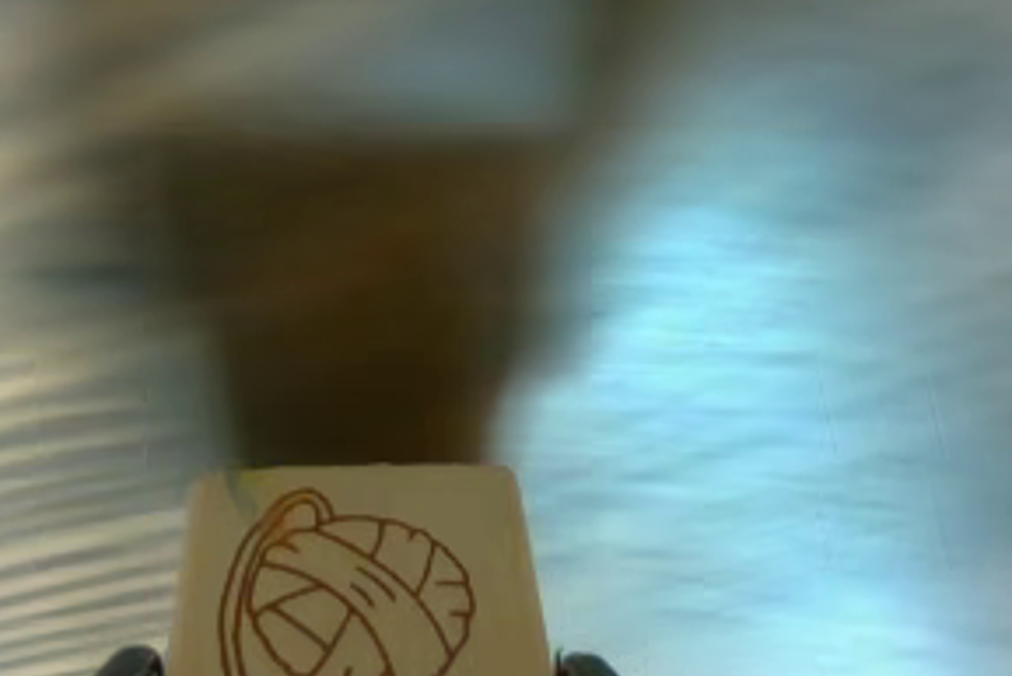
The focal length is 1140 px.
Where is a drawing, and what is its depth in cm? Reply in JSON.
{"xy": [348, 597], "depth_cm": 9.2}
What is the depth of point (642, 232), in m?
0.098
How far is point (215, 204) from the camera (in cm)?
10.1
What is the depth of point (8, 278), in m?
0.108
